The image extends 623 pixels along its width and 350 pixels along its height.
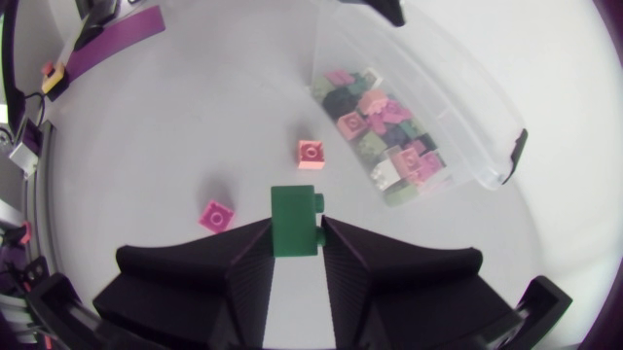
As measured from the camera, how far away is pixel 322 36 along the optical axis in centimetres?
24.5

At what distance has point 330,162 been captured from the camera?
302 mm

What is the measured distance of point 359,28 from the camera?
6.85 inches

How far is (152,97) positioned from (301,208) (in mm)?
350

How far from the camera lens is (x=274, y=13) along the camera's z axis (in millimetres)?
484

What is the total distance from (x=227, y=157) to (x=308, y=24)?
15.98 inches

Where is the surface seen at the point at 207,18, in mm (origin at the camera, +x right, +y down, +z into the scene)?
(-240, -368, 436)

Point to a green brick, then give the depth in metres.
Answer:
[295,223], 0.097 metres

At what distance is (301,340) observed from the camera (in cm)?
18.9

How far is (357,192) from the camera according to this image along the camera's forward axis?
0.938ft

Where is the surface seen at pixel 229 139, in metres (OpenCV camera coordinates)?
(-0.100, -0.033, 0.289)

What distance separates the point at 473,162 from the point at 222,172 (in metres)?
0.266

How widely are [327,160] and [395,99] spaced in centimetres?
13.8

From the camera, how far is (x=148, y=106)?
292mm

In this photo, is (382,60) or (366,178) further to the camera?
(366,178)

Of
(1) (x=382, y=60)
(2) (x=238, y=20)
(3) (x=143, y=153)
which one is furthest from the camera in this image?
(2) (x=238, y=20)

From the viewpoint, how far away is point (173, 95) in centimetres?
30.9

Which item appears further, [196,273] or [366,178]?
[366,178]
